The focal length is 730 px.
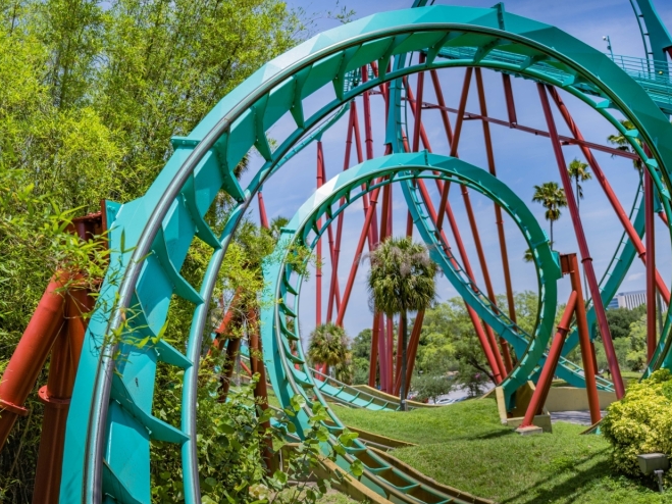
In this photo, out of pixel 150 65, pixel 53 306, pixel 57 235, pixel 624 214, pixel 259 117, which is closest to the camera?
pixel 57 235

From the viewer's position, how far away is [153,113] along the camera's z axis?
554cm

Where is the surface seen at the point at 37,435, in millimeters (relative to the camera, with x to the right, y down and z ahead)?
(-1728, 1062, 4367)

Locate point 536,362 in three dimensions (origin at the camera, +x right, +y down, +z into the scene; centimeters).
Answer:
(457, 252, 1647)

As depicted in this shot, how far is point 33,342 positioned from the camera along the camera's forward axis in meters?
3.43

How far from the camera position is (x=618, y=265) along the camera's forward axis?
689 inches

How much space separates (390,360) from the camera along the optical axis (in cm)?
2189

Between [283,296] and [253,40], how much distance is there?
6.78 metres

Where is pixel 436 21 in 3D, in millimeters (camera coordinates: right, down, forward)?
(744, -1690, 5369)

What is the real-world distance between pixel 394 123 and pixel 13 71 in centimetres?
1350

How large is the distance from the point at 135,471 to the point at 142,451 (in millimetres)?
96

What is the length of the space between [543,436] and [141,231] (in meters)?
9.75

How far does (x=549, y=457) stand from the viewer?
10.4 meters

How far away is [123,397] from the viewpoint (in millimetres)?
3175

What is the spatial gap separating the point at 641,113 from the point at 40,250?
7.18 meters

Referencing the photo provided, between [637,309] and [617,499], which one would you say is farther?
[637,309]

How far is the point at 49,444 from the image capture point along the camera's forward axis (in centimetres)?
355

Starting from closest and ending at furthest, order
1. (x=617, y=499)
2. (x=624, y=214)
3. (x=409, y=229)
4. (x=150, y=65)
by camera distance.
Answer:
(x=150, y=65) < (x=617, y=499) < (x=624, y=214) < (x=409, y=229)

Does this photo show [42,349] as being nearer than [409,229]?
Yes

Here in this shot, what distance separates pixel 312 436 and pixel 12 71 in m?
2.91

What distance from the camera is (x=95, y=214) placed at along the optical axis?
3.64m

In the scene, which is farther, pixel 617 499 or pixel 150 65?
pixel 617 499

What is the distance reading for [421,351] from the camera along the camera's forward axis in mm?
38475
